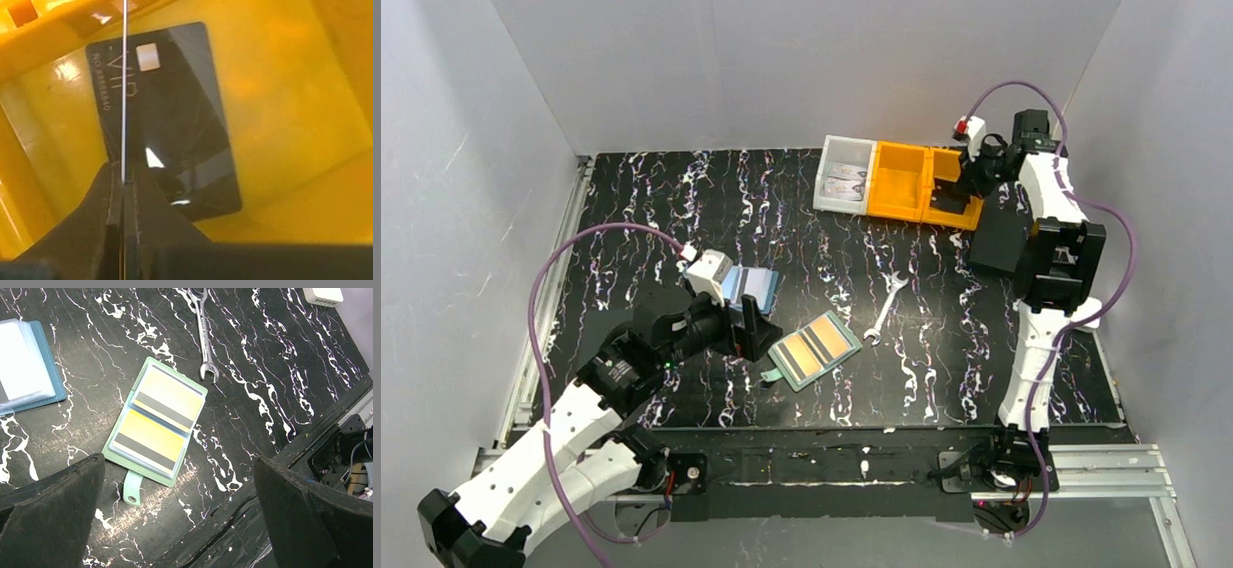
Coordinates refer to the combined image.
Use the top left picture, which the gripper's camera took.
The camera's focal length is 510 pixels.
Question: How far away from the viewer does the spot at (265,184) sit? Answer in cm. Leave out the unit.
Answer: 23.4

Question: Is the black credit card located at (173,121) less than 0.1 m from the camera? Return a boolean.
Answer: false

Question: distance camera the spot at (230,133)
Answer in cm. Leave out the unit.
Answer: 23.0

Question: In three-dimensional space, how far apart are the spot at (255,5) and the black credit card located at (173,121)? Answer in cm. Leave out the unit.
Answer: 6.3

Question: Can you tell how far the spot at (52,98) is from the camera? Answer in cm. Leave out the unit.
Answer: 21.8

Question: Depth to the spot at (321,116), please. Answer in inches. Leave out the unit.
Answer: 9.3

